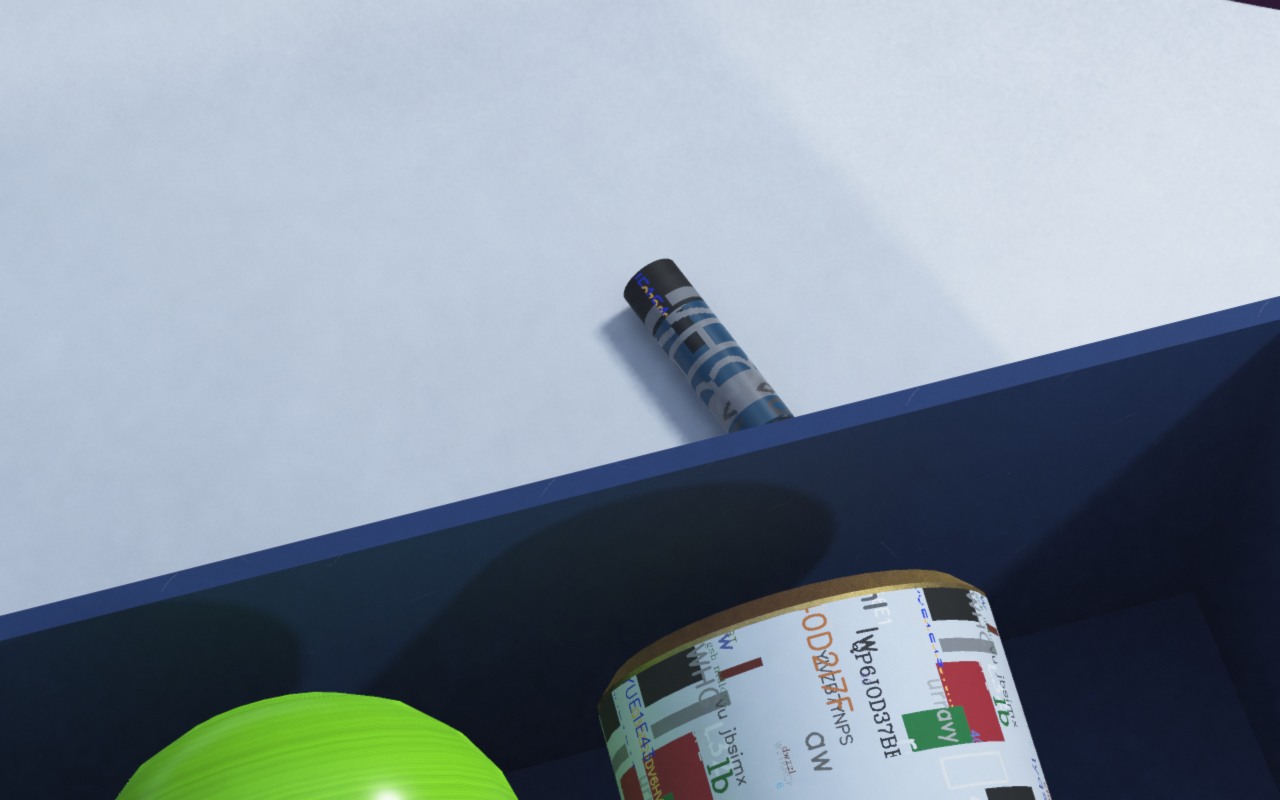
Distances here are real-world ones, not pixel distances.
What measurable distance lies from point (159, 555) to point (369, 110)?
0.128m

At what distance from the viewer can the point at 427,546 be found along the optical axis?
1.853 ft

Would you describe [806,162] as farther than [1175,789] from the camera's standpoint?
Yes

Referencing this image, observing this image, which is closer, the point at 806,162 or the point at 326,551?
the point at 326,551

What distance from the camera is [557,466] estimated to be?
2.312 feet

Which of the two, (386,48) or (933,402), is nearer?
(933,402)

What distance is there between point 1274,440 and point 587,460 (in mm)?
164

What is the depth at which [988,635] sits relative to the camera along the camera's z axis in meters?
0.552

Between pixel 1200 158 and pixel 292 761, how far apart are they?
334mm

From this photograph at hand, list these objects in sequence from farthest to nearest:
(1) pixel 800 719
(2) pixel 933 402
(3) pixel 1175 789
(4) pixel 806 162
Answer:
1. (4) pixel 806 162
2. (3) pixel 1175 789
3. (2) pixel 933 402
4. (1) pixel 800 719

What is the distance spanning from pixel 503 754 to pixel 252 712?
143 millimetres

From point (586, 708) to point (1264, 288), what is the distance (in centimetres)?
20.1

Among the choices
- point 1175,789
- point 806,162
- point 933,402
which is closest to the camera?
point 933,402

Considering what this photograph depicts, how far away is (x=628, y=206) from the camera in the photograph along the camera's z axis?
0.741m

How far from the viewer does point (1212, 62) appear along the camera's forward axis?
765 millimetres

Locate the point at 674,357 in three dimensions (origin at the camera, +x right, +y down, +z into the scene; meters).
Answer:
(0.008, -0.010, 0.710)

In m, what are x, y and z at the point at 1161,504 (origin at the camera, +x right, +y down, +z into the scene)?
(0.108, 0.022, 0.644)

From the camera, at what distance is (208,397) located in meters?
0.712

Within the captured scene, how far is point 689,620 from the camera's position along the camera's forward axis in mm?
625

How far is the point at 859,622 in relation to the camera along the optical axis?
0.533 metres

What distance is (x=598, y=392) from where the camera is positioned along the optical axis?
0.715 meters

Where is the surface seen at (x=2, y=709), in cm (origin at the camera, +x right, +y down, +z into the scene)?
(-11.7, 5.7, 57.1)

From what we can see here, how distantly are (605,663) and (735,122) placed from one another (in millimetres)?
175
